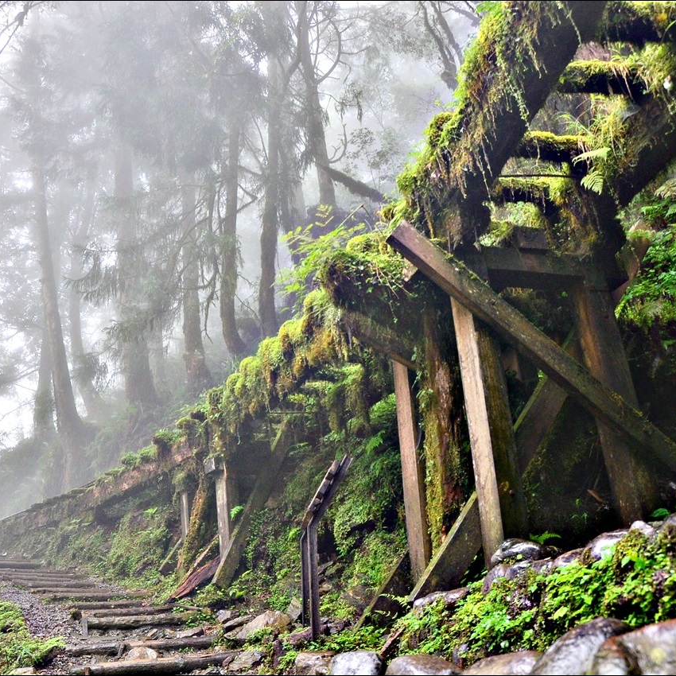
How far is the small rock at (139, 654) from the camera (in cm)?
632.8
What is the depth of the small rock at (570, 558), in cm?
387.7
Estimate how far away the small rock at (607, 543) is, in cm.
378.7
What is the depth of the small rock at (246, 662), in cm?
567.2
